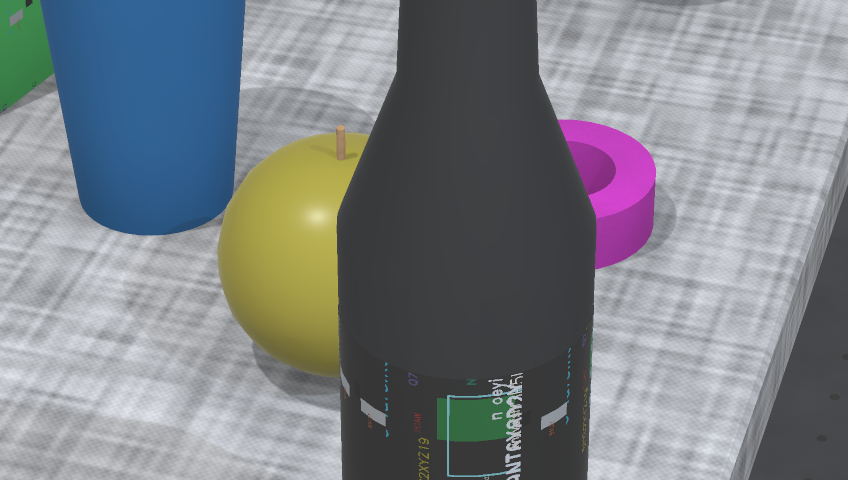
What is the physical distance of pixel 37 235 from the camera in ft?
3.004

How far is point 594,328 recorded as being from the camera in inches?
34.46

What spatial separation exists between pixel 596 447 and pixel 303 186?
11.0cm

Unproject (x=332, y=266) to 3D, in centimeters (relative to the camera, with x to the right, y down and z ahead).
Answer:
(-2.5, 0.7, 81.4)

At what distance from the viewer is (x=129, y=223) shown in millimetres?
913

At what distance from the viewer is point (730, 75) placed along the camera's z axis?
0.992m

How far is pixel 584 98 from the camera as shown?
98.0 centimetres

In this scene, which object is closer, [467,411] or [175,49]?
[467,411]

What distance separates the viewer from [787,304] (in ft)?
2.911

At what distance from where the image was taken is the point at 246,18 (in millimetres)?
1023

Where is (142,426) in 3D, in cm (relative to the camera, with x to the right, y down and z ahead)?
(-8.0, 5.3, 83.8)

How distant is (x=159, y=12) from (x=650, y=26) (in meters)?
0.221

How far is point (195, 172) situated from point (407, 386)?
247 mm

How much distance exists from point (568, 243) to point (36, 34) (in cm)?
35.9

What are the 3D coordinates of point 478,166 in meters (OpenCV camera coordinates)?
(0.012, -0.016, 0.647)

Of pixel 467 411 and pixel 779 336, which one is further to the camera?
pixel 779 336

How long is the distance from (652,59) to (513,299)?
1.167ft

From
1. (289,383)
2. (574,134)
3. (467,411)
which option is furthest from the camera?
(574,134)

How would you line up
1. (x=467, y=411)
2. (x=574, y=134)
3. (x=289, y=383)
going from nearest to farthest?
(x=467, y=411) < (x=289, y=383) < (x=574, y=134)

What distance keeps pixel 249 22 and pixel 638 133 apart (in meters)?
0.149

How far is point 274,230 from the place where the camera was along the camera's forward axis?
0.819 metres

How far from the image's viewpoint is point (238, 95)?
2.988 feet
